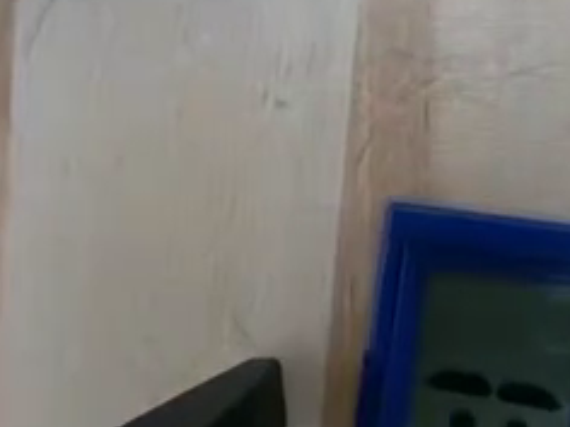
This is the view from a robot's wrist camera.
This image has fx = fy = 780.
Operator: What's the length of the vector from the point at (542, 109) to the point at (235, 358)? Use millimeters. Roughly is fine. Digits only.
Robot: 52
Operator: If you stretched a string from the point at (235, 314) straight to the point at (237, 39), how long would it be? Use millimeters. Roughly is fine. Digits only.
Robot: 35
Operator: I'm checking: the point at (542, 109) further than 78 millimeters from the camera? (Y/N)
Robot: Y
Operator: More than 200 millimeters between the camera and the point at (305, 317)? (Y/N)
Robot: N
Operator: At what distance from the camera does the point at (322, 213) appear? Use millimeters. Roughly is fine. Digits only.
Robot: 102
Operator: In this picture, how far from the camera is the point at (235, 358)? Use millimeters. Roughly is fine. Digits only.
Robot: 105
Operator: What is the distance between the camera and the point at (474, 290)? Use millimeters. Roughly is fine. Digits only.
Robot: 87
